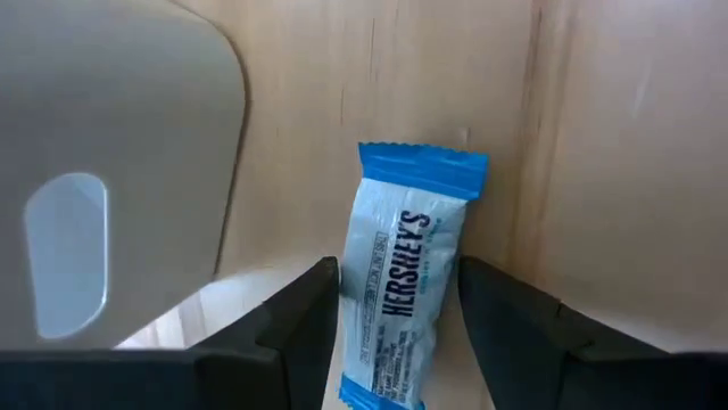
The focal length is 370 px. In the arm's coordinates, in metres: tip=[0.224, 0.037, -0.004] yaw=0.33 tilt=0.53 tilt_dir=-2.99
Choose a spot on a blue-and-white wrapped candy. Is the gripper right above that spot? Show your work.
Blue-and-white wrapped candy: at (400, 284)
Where the gripper would land: (401, 272)
Error right in the image ≈ 0.004 m
Error up in the image ≈ 0.002 m
Image right, in the arm's axes = (cos(yaw), sin(yaw)) = (cos(0.33), sin(0.33)) = (0.946, 0.324)
Image up, in the arm's axes = (-sin(yaw), cos(yaw)) = (-0.324, 0.946)
Move = error right × image right + error up × image up = 0.004 × (0.946, 0.324) + 0.002 × (-0.324, 0.946) = (0.003, 0.003) m
Goal = tip + move = (0.224, 0.037) + (0.003, 0.003) = (0.227, 0.040) m
Distance to move = √(0.003² + 0.003²) = 0.004 m
Lined up (within 0.02 m)? 0.004 < 0.02, so yes
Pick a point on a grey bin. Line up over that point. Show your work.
Grey bin: at (114, 160)
Where the gripper would land: (401, 272)
Error right in the image ≈ -0.065 m
Error up in the image ≈ 0.034 m
Image right, in the arm's axes = (cos(yaw), sin(yaw)) = (cos(0.33), sin(0.33)) = (0.946, 0.324)
Image up, in the arm's axes = (-sin(yaw), cos(yaw)) = (-0.324, 0.946)
Move = error right × image right + error up × image up = -0.065 × (0.946, 0.324) + 0.034 × (-0.324, 0.946) = (-0.073, 0.011) m
Goal = tip + move = (0.224, 0.037) + (-0.073, 0.011) = (0.151, 0.048) m
Distance to move = √((-0.073)² + 0.011²) = 0.074 m
Lined up to begin with (within 0.02 m)? 0.074 ≥ 0.02, so no
